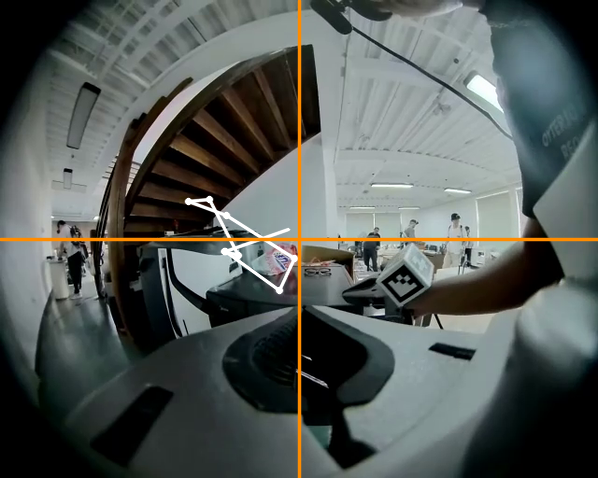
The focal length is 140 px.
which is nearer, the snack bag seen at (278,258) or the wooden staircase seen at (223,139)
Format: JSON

{"value": "snack bag"}

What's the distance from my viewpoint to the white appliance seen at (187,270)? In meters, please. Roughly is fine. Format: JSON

{"value_m": 0.7}

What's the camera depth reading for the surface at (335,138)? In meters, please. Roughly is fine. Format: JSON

{"value_m": 1.7}

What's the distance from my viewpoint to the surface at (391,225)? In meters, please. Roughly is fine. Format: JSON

{"value_m": 4.1}

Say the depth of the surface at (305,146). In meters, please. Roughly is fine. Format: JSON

{"value_m": 1.8}

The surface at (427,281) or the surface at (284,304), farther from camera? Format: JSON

{"value": "surface at (284,304)"}

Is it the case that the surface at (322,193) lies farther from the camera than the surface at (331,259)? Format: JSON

{"value": true}

